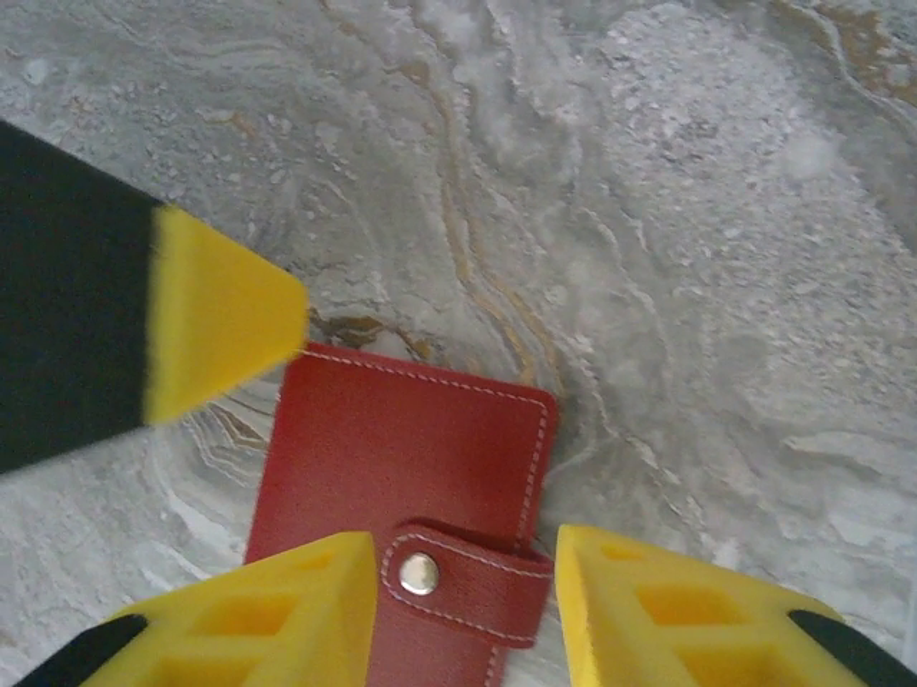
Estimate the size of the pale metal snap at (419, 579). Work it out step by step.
Physical size ≈ 1.0 cm
Endpoints: (419, 553), (419, 594)
Apparent size = 594 - 553 = 41 px
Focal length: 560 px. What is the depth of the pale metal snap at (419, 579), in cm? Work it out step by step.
Distance from the camera = focal length · physical size / apparent size = 560 · 1.0 / 41 = 13.7 cm
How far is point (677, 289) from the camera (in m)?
0.149
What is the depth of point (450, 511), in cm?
14.4
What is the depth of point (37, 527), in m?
0.190
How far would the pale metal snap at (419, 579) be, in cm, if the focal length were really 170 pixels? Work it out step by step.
Distance from the camera = focal length · physical size / apparent size = 170 · 1.0 / 41 = 4.1 cm
